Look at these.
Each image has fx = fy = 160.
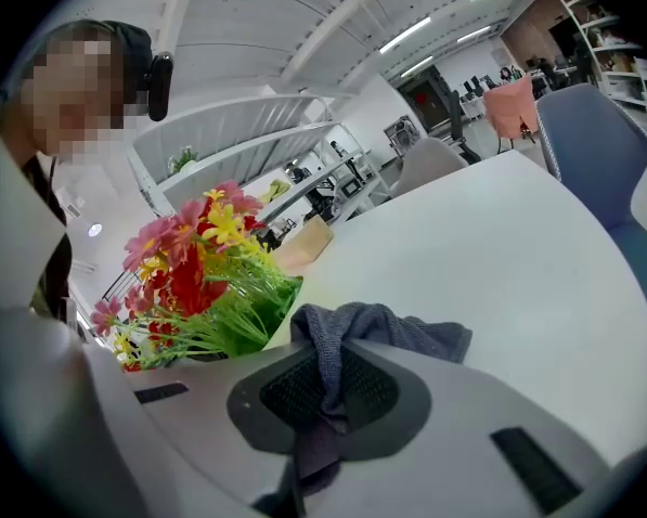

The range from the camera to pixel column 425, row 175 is 769 mm.
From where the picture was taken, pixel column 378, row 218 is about 364 mm away.
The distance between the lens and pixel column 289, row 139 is 1238 mm.
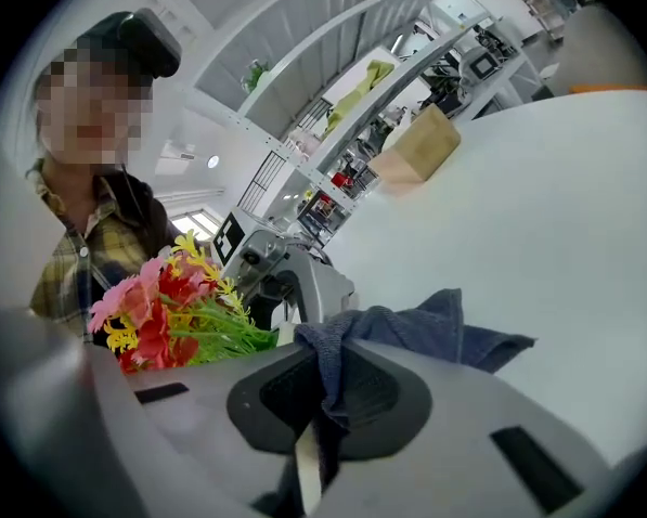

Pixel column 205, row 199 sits 5949 mm from the camera.
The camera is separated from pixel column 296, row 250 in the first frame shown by 430 mm.
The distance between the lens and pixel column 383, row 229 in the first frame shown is 309 mm.
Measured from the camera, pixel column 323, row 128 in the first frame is 1479 mm away.
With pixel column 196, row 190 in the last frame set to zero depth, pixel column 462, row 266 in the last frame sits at -5053 mm.
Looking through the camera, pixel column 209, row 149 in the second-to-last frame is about 1130 mm away.
